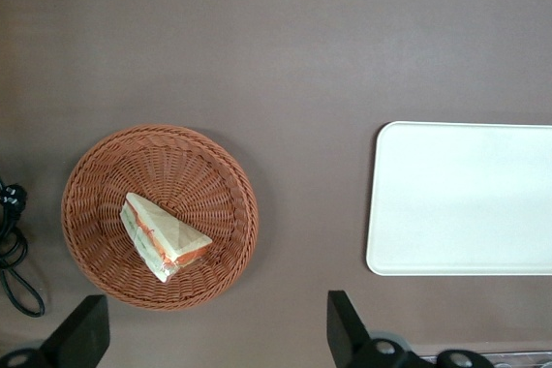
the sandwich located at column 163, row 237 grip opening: 7.8 cm
